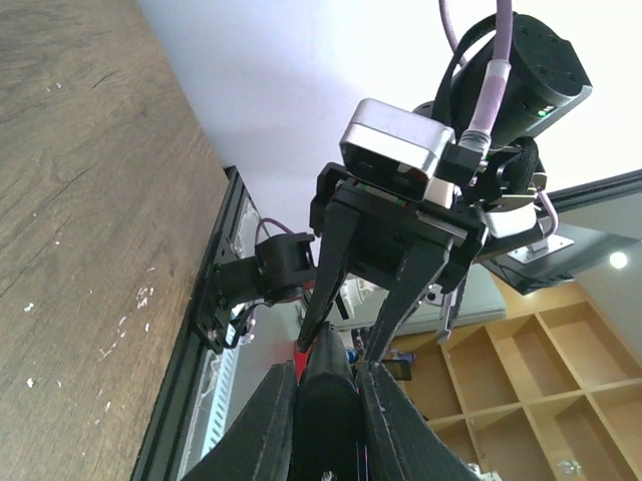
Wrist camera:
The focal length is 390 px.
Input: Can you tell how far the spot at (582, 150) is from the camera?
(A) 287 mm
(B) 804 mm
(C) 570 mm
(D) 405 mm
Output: B
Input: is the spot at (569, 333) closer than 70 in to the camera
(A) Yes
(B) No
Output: B
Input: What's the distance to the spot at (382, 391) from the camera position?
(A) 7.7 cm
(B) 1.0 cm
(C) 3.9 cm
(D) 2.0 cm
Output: A
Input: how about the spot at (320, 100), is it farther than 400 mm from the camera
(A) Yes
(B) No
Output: A
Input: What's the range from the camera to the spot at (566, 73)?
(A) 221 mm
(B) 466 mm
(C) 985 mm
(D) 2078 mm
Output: A
